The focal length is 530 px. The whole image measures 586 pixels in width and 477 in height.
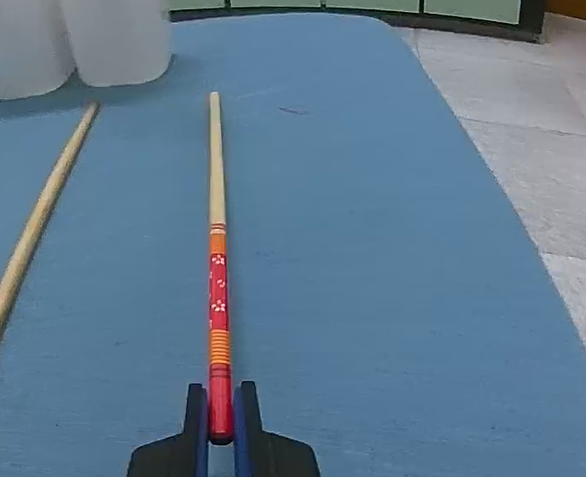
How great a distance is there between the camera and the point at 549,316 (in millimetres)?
176

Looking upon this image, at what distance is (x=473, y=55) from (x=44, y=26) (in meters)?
1.59

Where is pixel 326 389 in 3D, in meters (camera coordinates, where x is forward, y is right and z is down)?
(0.158, 0.011, 0.047)

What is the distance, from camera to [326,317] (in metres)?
0.18

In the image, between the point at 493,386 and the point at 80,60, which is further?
the point at 80,60

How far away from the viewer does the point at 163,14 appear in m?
0.32

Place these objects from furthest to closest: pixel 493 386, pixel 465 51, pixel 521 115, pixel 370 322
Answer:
pixel 465 51
pixel 521 115
pixel 370 322
pixel 493 386

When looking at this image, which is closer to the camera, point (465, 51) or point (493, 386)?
point (493, 386)

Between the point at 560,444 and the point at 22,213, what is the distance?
0.803ft

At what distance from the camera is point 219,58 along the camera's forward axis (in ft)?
1.16

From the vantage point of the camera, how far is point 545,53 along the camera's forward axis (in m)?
1.66

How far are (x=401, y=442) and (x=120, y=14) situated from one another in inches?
11.29

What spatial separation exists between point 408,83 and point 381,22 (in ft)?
0.40

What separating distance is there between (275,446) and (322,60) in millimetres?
299

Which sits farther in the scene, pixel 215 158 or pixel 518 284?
pixel 215 158

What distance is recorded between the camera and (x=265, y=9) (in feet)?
6.06

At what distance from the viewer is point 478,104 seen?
1.34 m

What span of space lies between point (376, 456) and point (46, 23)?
1.058 feet

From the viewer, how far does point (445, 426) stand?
0.481 feet

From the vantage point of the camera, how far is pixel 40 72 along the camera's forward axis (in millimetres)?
323

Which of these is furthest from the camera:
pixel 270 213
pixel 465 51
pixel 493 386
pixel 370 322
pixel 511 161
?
pixel 465 51

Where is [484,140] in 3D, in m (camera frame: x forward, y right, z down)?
(1.205, 0.471, -0.239)

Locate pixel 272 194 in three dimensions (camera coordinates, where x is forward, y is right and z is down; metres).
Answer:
(0.232, -0.009, -0.020)
